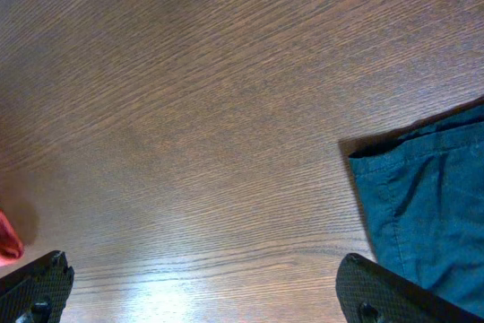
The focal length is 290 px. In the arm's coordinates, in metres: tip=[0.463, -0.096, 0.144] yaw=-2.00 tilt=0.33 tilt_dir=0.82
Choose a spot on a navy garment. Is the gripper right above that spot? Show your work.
Navy garment: pixel (424, 173)
Going straight down, the gripper lands at: (264, 147)
Offset right in the picture: about 0.109 m
Offset up in the picture: about -0.006 m
Picture right, in the arm's axes = (cos(yaw), sin(yaw)) = (cos(-2.00), sin(-2.00)) = (-0.416, -0.909)
Picture up, in the arm's axes = (-sin(yaw), cos(yaw)) = (0.909, -0.416)
Move = offset right * picture right + offset up * picture up = 0.109 * (-0.416, -0.909) + (-0.006) * (0.909, -0.416) = (-0.051, -0.097) m
New position = tip + move = (0.463, -0.096) + (-0.051, -0.097) = (0.412, -0.193) m
Length of the move = sqrt((-0.051)^2 + (-0.097)^2) = 0.110 m
Lined up (within 0.02 m)? 0.110 >= 0.02, so no
